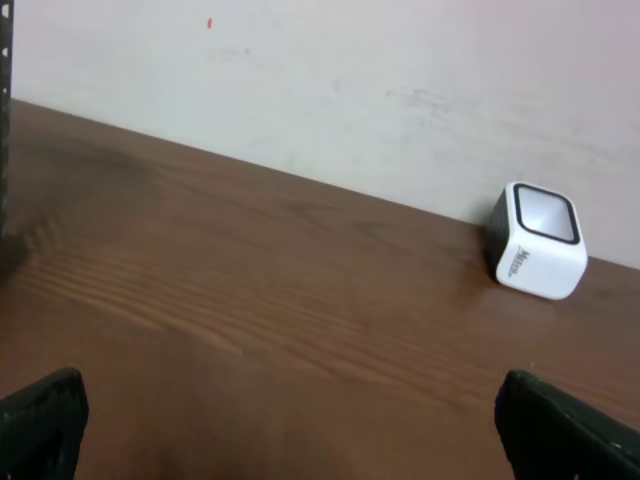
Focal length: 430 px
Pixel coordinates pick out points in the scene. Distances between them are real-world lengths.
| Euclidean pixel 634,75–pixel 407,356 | 44.1 centimeters |
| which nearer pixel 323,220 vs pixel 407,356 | Pixel 407,356 |
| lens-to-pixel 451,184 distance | 60.9 centimeters |
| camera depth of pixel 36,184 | 43.3 centimeters |
